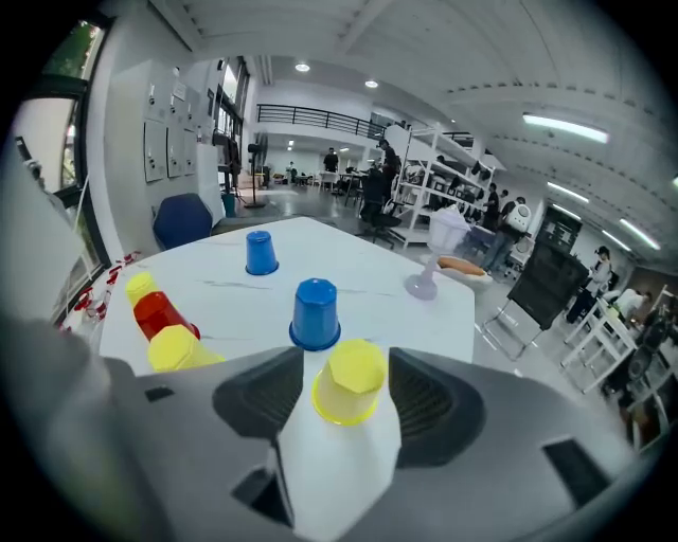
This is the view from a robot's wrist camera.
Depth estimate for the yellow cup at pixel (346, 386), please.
Maybe 0.102 m.

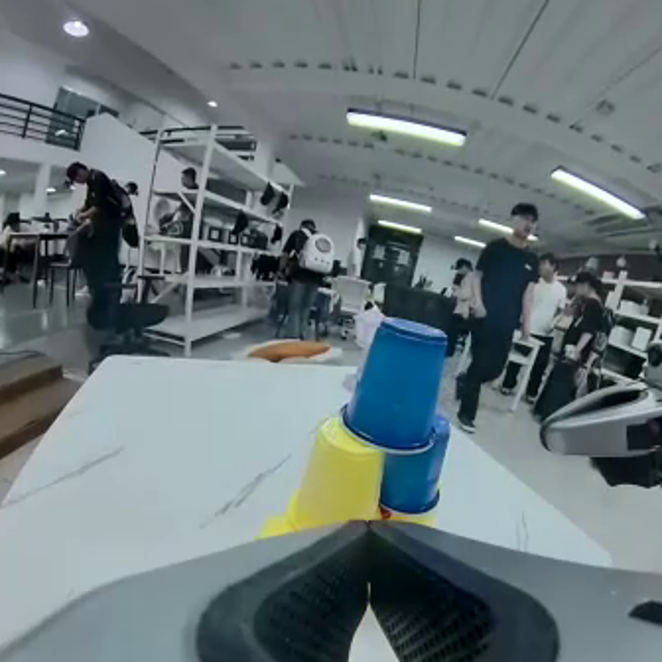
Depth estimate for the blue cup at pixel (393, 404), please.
Maybe 0.185 m.

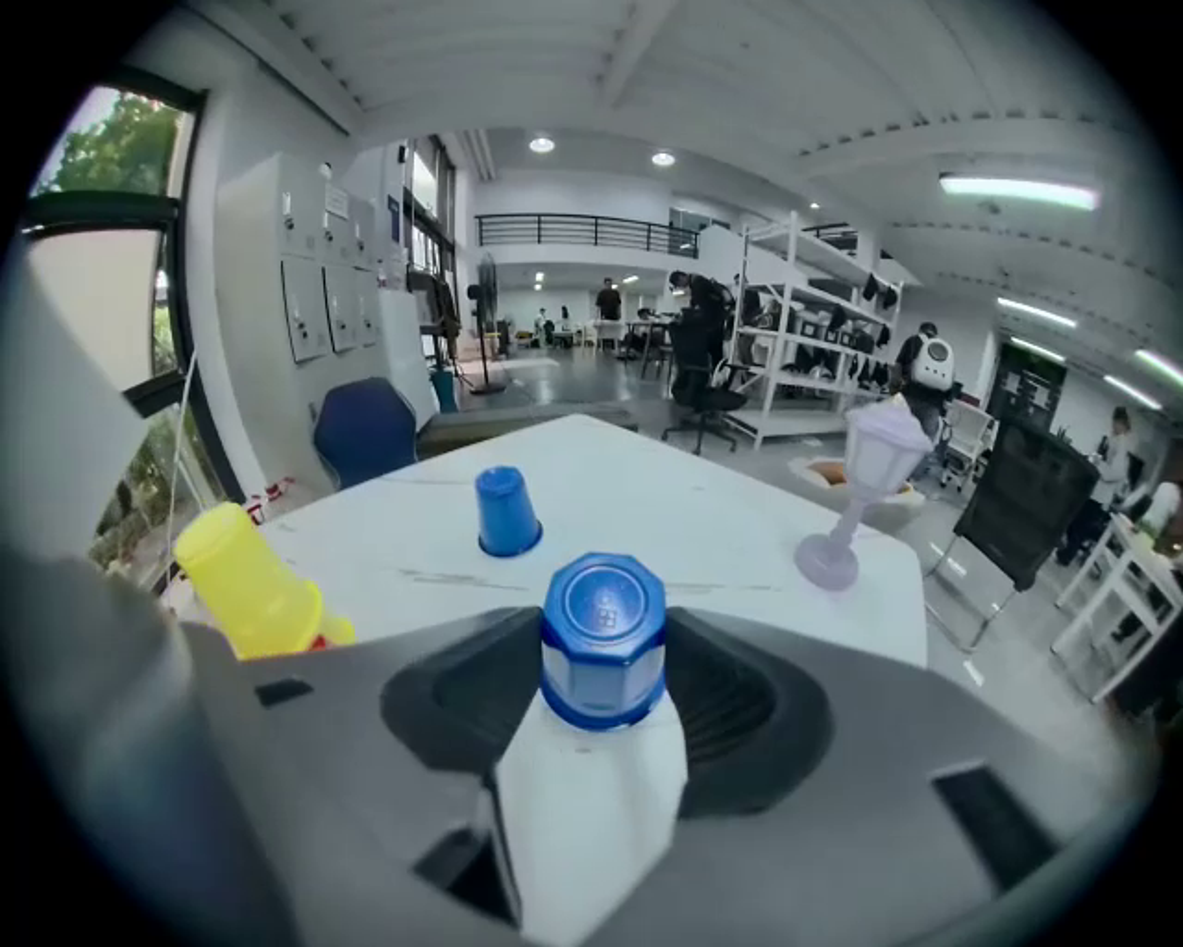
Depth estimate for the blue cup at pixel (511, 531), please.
Maybe 0.270 m.

